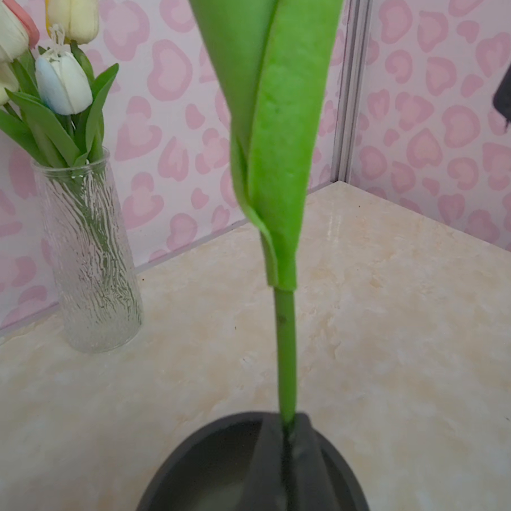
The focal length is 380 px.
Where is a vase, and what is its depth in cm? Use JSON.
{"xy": [81, 212], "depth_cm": 35.7}
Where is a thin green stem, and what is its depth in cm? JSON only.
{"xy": [285, 297], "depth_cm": 8.4}
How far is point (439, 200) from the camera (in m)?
0.761
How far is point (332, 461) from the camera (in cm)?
12.0
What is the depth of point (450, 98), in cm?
68.9
